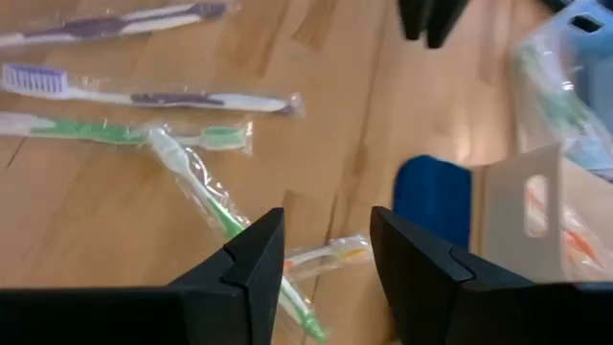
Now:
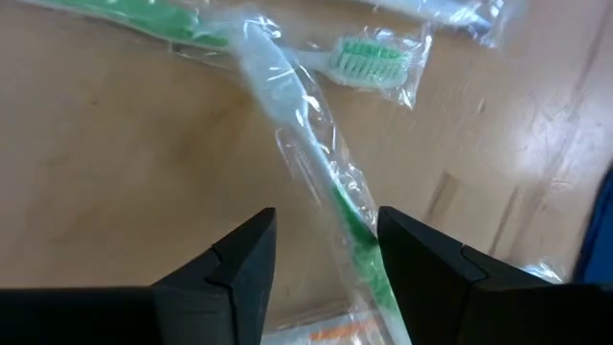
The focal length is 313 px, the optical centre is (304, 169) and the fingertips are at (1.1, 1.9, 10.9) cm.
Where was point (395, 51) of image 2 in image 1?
[234, 129]
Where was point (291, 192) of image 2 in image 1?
[190, 211]
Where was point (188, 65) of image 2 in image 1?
[125, 154]
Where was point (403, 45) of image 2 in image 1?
[238, 126]
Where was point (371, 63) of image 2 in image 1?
[222, 138]
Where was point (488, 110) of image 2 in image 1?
[304, 150]
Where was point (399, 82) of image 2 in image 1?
[242, 144]
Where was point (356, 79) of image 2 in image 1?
[217, 146]
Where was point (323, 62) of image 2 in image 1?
[197, 141]
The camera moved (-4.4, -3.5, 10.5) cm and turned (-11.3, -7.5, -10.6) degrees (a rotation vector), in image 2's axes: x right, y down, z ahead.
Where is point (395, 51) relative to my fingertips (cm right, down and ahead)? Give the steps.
Same point in image 1: (234, 129)
Lens distortion: small
Corrected for the turn = (234, 129) rotated by (11.3, 7.5, 10.6) degrees = (288, 56)
Shift in x = 288 - 395 = -107 px
Pixels from centre = 288 - 304 = -16 px
Depth = (focal length × move right - pixels from centre × move ahead) / shift = (313 × (-4.4) - (-16) × 10.5) / (-107) = (-1377.2 - (-168)) / (-107) = -1209.2 / (-107) = 11.3 cm
Right of the camera = (x - centre x) × depth / focal length = (395 - 304) × 11.3 / 313 = 3.3 cm
Down from the camera = (y - centre y) × depth / focal length = (51 - 169) × 11.3 / 313 = -4.3 cm
From the fingertips = (right, down, depth) - fingertips = (3.3, -4.3, 11.3) - (1.1, 1.9, 10.9) = (2.2, -6.2, 0.4) cm
Between the fingers? no
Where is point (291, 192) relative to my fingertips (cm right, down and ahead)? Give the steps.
Same point in image 1: (190, 211)
Lens distortion: small
Corrected for the turn = (190, 211) rotated by (11.3, 7.5, 10.6) degrees = (235, 132)
Shift in y = 132 - 192 = -60 px
Pixels from centre = 132 - 169 = -37 px
Depth = (focal length × move down - pixels from centre × move ahead) / shift = (313 × (-3.5) - (-37) × 10.5) / (-60) = (-1095.5 - (-388.5)) / (-60) = -707 / (-60) = 11.8 cm
Right of the camera = (x - centre x) × depth / focal length = (291 - 304) × 11.8 / 313 = -0.5 cm
Down from the camera = (y - centre y) × depth / focal length = (192 - 169) × 11.8 / 313 = 0.9 cm
From the fingertips = (right, down, depth) - fingertips = (-0.5, 0.9, 11.8) - (1.1, 1.9, 10.9) = (-1.6, -1.0, 0.9) cm
Between the fingers? maybe
